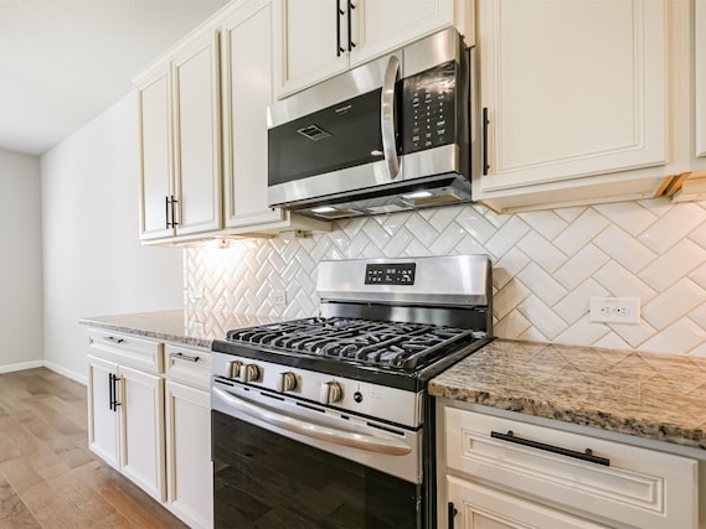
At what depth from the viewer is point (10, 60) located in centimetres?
269

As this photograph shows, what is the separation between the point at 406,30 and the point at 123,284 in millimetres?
3373

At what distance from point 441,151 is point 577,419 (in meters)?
0.79

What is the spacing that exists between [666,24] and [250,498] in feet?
6.01

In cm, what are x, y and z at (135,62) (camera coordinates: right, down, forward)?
(-160, -149, 281)

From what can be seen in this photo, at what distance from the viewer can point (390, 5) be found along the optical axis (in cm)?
136

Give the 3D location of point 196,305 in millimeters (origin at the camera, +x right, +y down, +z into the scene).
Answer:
(-1068, 280, 2617)

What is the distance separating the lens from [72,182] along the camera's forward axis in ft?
13.9

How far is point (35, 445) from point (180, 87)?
2679mm

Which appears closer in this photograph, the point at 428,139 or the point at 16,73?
the point at 428,139

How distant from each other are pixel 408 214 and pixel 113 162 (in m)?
3.22

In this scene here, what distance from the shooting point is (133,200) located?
336cm

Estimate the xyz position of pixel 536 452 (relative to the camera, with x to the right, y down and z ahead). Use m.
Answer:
(0.40, 0.41, 0.85)

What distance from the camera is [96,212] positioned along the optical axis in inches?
153

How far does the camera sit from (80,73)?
9.62 ft

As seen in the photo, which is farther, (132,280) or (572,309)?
(132,280)

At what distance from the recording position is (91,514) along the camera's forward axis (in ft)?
6.33

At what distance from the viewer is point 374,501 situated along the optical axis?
1029 mm

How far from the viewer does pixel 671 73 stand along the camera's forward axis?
968mm

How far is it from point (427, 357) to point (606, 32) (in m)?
0.99

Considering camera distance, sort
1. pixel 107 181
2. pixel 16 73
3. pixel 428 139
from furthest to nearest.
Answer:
1. pixel 107 181
2. pixel 16 73
3. pixel 428 139

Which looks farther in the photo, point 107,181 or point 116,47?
point 107,181

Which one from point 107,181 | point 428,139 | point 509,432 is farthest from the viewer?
point 107,181
